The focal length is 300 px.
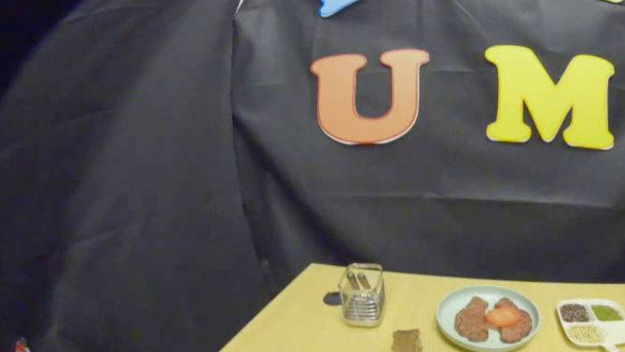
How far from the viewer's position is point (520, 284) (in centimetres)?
52.5

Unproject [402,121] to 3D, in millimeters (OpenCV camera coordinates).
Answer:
(222, -167, 753)

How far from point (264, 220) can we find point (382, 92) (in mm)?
549

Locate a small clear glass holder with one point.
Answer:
[362, 293]

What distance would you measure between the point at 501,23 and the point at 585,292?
0.838m

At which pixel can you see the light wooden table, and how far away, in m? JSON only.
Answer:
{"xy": [299, 344], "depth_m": 0.455}

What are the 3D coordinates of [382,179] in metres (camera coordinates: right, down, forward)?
(0.185, 0.011, 0.783)

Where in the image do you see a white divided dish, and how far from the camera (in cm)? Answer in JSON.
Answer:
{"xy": [596, 323], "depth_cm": 29.4}

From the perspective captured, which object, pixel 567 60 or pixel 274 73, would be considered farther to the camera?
pixel 274 73

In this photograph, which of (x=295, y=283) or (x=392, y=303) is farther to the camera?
(x=295, y=283)

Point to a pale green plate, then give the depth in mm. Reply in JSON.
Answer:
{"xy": [458, 335], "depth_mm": 399}

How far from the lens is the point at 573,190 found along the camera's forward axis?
55.0 cm

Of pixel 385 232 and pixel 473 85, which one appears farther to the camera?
pixel 385 232

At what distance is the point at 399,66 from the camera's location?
74.7 centimetres

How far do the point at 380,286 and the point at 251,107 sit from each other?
65.2 centimetres

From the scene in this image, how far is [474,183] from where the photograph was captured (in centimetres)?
67.7

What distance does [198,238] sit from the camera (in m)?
0.750

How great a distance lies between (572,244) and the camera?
549 mm

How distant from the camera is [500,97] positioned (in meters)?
0.634

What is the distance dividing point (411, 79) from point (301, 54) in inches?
13.55

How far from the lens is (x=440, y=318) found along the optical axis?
449 millimetres
